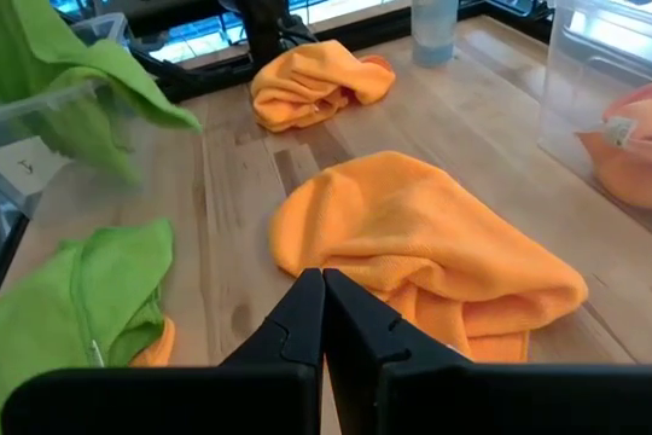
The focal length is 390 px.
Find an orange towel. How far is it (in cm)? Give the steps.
Location: (382, 221)
Opposite edges: (297, 189), (563, 314)
Span in the image = √((563 - 297)² + (314 - 189)²) = 294 px
True span ≈ 24.2 cm
Distance from the camera = focal length · true span / span in the image = 390 · 24.2 / 294 = 32.1 cm
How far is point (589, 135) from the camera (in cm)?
32.9
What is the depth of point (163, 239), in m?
0.382
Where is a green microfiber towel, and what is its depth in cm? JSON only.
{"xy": [79, 315], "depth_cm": 28.8}
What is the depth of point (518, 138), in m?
0.410
